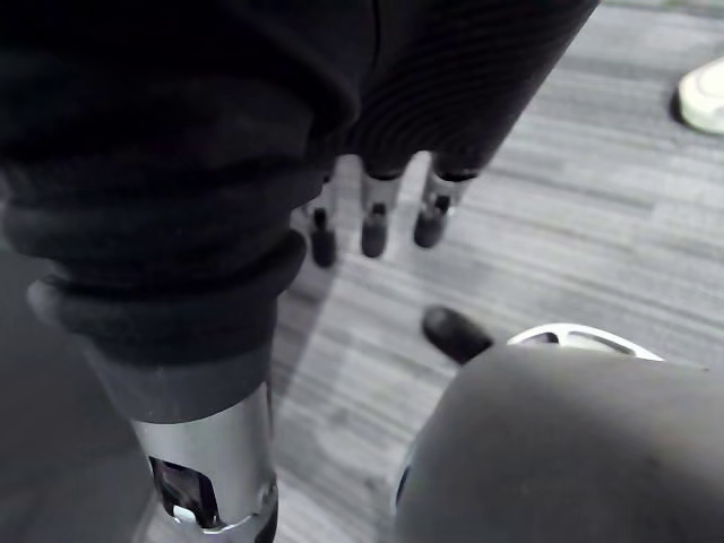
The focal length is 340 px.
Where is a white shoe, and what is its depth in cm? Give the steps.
Location: (706, 96)
Edge pixels: (699, 67), (699, 130)
Size in the image = 130 - 67 = 63 px
Physical size ≈ 8.7 cm
Depth = focal length × physical size / size in the image = 340 × 8.7 / 63 = 47.0 cm
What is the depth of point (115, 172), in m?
0.044
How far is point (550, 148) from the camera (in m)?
0.552
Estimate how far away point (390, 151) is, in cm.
8.7
